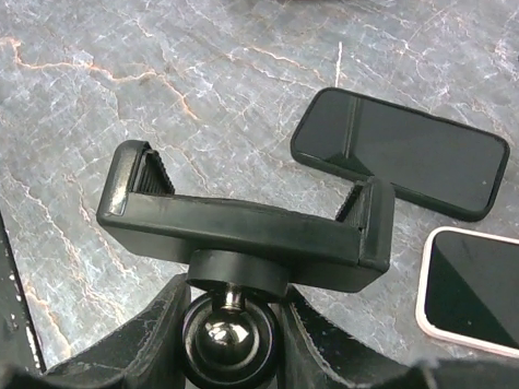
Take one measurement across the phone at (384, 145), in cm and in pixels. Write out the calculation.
Real size ~ 15.2 cm
Endpoints: (302, 118), (500, 184)
Apparent size = sqrt((500 - 302)**2 + (184 - 118)**2) = 209 px
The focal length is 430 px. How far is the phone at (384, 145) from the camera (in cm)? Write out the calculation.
Distance from the camera = focal length * real size / apparent size = 430 * 15.2 / 209 = 31.3 cm
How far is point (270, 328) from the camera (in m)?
0.097
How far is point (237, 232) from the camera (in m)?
0.103
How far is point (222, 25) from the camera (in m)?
0.416
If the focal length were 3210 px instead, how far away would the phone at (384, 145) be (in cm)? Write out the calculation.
Distance from the camera = focal length * real size / apparent size = 3210 * 15.2 / 209 = 233.5 cm
